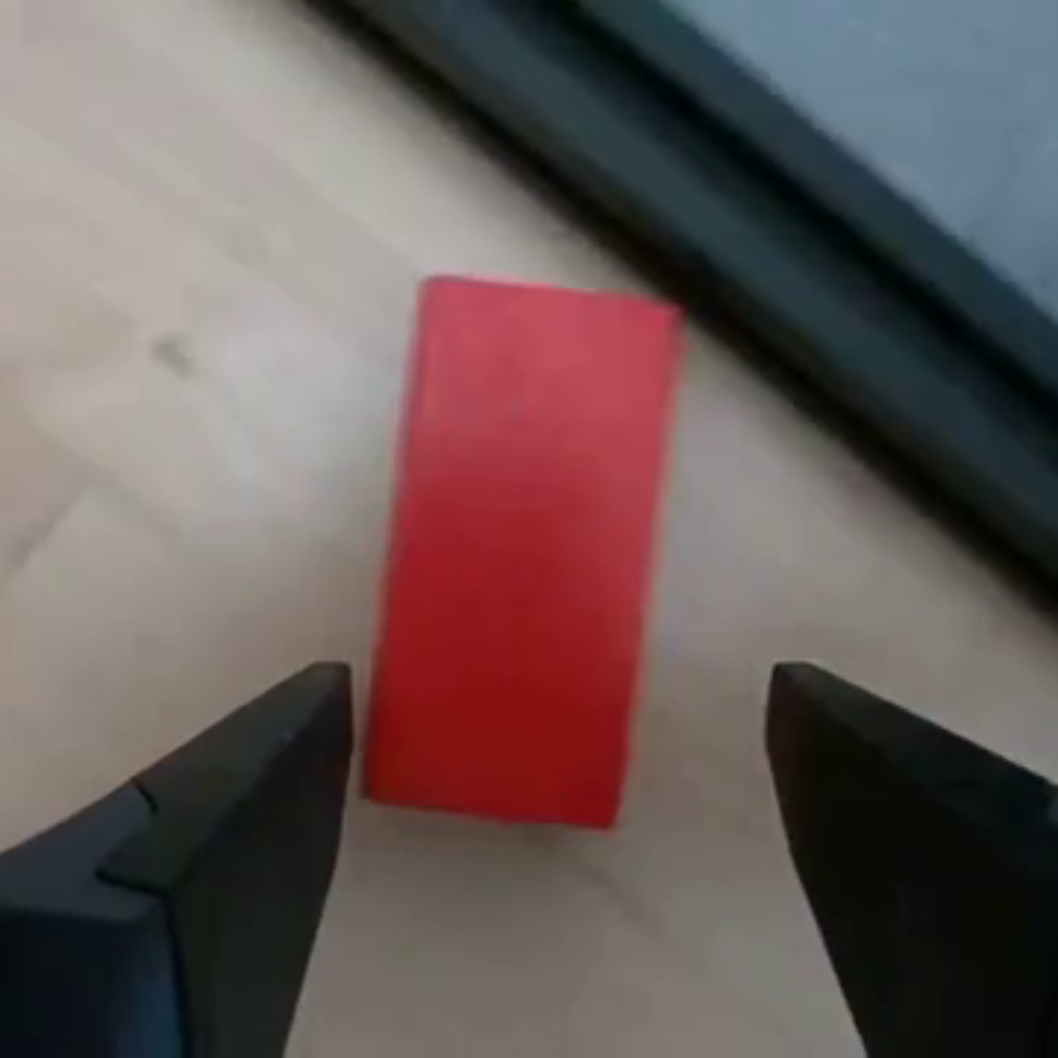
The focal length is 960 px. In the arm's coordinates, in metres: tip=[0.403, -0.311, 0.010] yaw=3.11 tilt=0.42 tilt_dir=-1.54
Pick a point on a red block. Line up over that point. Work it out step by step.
Red block: at (521, 545)
Where the gripper would land: (560, 694)
Offset right in the image ≈ -0.006 m
Offset up in the image ≈ 0.017 m
Image right, in the arm's axes = (cos(yaw), sin(yaw)) = (cos(3.11), sin(3.11)) = (-1.000, 0.032)
Image up, in the arm's axes = (-sin(yaw), cos(yaw)) = (-0.032, -1.000)
Move = offset right × image right + offset up × image up = -0.006 × (-1.000, 0.032) + 0.017 × (-0.032, -1.000) = (0.005, -0.017) m
Goal = tip + move = (0.403, -0.311) + (0.005, -0.017) = (0.408, -0.328) m
Length of the move = √(0.005² + (-0.017)²) = 0.018 m
Already lined up (within 0.02 m)? 0.018 < 0.02, so yes
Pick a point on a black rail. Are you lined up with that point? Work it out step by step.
Black rail: at (903, 383)
Where the gripper would land: (560, 694)
Offset right in the image ≈ 0.036 m
Offset up in the image ≈ 0.034 m
Image right, in the arm's axes = (cos(yaw), sin(yaw)) = (cos(3.11), sin(3.11)) = (-1.000, 0.032)
Image up, in the arm's axes = (-sin(yaw), cos(yaw)) = (-0.032, -1.000)
Move = offset right × image right + offset up × image up = 0.036 × (-1.000, 0.032) + 0.034 × (-0.032, -1.000) = (-0.037, -0.033) m
Goal = tip + move = (0.403, -0.311) + (-0.037, -0.033) = (0.366, -0.344) m
Length of the move = √((-0.037)² + (-0.033)²) = 0.050 m
Lined up (within 0.02 m)? 0.050 ≥ 0.02, so no
